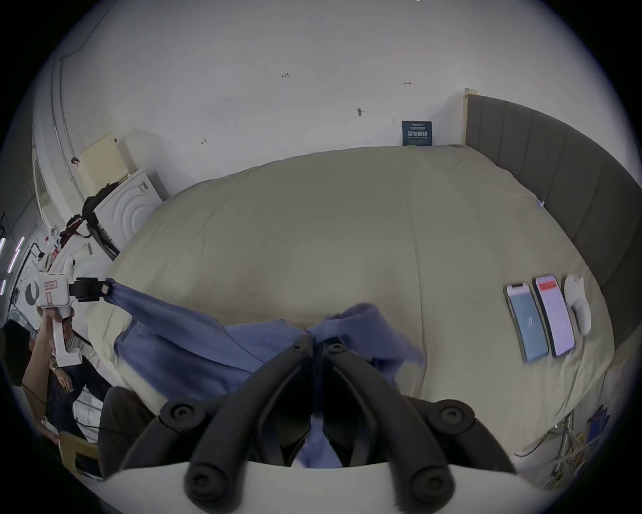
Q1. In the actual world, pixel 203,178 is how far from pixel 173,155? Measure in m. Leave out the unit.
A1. 0.343

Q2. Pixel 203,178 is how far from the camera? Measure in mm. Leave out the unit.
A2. 1166

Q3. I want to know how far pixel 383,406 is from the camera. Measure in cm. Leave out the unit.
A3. 4.8

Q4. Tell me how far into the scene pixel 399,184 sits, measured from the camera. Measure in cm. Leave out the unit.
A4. 50.5

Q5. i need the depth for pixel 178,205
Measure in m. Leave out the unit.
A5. 0.862

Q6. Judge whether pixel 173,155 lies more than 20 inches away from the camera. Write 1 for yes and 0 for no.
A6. 1

